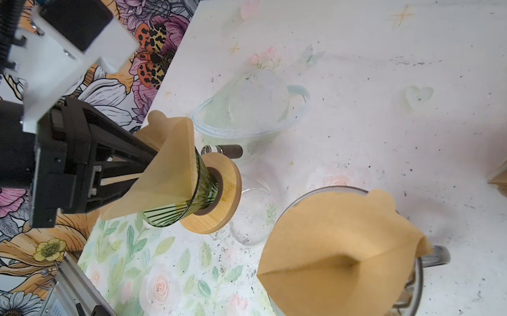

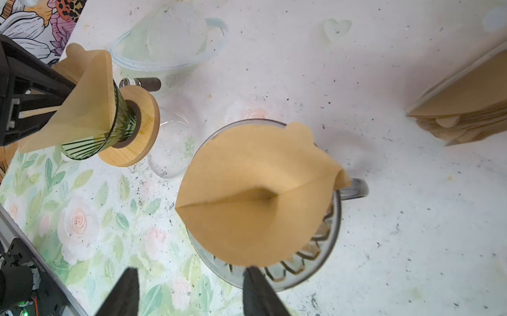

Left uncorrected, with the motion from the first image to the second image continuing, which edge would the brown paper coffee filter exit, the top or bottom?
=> Top
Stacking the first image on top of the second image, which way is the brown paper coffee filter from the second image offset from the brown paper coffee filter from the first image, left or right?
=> Left
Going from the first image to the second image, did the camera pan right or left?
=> Right
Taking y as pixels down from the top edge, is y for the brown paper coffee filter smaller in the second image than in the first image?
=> Yes
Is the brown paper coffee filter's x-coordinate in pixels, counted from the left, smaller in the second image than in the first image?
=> Yes
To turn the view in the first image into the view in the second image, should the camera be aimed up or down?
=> Down
